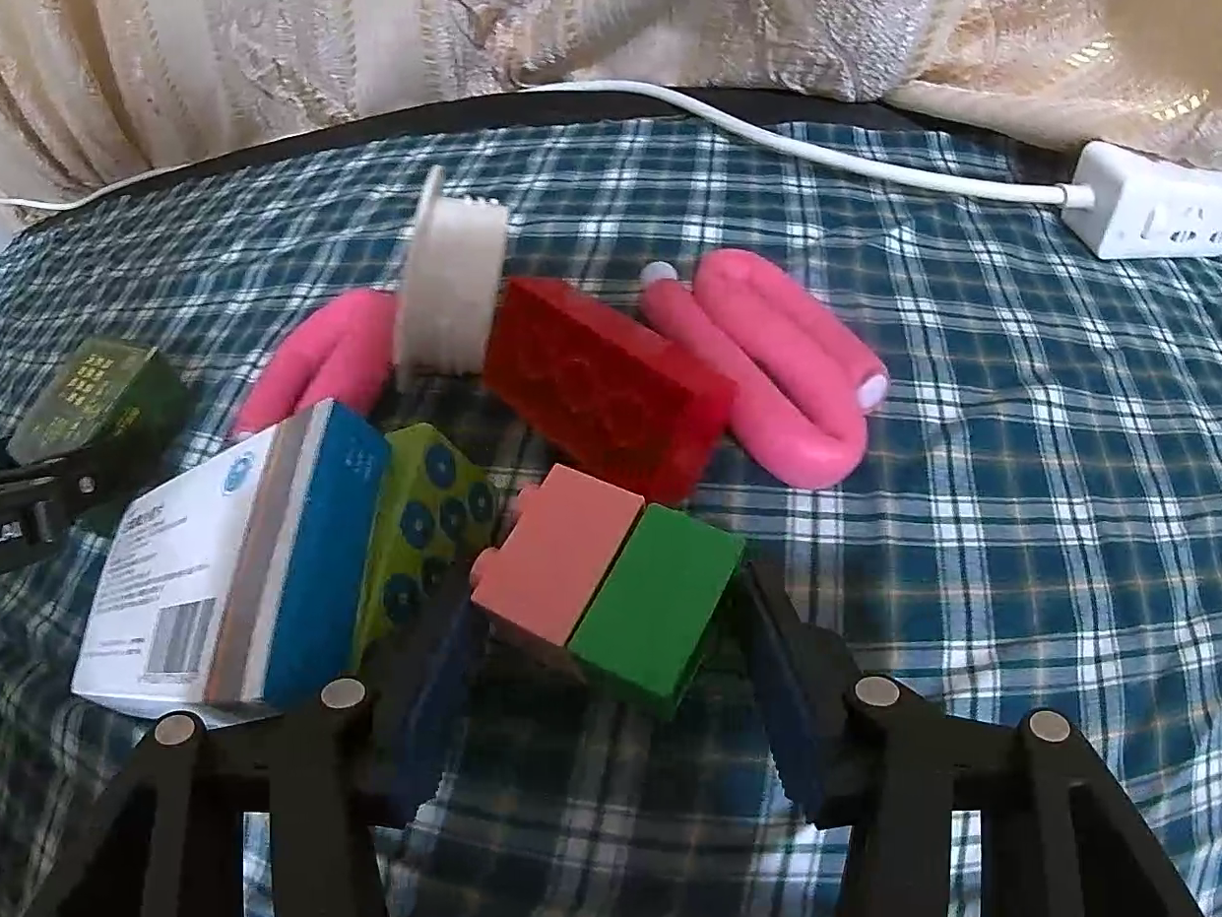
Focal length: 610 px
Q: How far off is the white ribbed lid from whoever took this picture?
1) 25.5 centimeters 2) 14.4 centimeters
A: 2)
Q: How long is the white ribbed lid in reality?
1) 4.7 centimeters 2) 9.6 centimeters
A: 1)
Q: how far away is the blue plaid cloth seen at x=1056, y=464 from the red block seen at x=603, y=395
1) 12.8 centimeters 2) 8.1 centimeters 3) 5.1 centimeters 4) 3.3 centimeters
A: 1)
